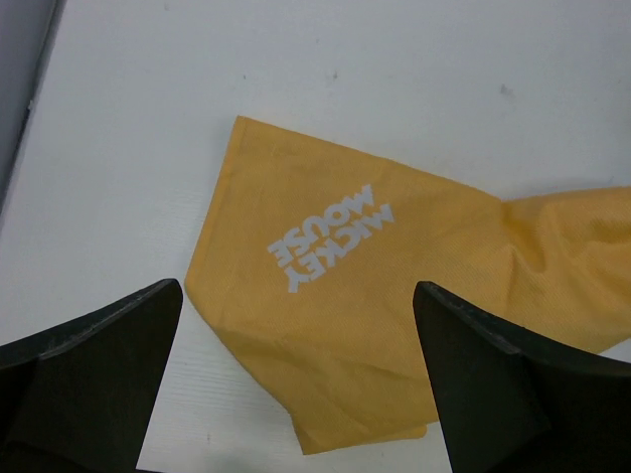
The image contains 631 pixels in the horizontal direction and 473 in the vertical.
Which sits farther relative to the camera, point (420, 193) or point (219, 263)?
point (420, 193)

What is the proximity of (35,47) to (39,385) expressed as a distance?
0.49m

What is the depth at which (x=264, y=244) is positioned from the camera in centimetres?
38.1

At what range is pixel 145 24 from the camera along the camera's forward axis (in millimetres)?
403

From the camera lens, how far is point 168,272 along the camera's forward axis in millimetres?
370

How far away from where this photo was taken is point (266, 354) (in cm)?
35.7

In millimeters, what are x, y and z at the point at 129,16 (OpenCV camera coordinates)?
(-192, -227, 403)

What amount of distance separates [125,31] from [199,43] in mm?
76

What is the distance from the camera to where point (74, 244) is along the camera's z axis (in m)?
0.37

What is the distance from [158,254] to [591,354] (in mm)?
357

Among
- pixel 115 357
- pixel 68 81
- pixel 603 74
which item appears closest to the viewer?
pixel 115 357

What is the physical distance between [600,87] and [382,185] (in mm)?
282

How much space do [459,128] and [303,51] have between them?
18.4 cm

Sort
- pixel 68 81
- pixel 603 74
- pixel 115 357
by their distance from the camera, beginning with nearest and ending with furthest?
pixel 115 357 < pixel 68 81 < pixel 603 74

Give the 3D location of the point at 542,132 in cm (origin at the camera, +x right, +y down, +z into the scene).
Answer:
(24.8, -11.4, 42.8)

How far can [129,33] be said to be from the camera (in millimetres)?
400

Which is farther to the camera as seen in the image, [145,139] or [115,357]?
[145,139]

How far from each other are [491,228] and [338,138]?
17.7cm

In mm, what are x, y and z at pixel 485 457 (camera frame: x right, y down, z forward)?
(39, 51, 89)

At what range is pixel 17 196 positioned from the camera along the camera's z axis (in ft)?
1.21

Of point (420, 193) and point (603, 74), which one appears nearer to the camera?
point (420, 193)

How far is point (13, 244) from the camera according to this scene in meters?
0.36

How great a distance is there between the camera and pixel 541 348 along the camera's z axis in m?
0.08
